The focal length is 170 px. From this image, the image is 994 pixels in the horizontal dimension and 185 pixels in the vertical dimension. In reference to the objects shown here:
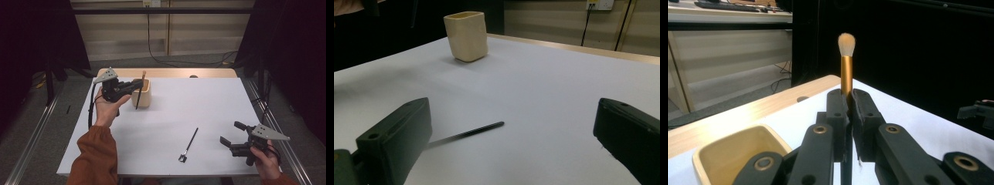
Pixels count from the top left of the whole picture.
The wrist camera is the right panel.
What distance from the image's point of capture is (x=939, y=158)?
1.221 ft

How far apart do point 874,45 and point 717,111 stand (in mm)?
1389

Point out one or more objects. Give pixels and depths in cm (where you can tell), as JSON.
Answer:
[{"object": "brush", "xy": [846, 65]}, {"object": "cup", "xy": [725, 150], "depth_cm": 19.5}]

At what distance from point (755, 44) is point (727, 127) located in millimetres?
1326

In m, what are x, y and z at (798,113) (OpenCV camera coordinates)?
(-0.084, 0.053, 0.432)

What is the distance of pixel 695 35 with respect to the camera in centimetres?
112.6

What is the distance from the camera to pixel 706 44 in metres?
1.193

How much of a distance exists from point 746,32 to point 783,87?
0.705 meters

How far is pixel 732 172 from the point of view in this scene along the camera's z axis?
0.212m

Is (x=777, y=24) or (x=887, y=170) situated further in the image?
(x=777, y=24)

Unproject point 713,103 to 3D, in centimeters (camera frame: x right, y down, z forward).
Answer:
(-103.6, 9.8, 145.8)

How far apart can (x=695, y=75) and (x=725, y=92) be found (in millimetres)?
366

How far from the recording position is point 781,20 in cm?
155.2

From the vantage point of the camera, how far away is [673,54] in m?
1.067

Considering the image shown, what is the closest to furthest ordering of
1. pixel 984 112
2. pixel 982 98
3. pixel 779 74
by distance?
pixel 984 112, pixel 982 98, pixel 779 74

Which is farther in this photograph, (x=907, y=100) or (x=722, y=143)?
(x=907, y=100)

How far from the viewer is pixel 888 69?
1.252 meters

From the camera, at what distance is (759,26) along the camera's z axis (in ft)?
3.413
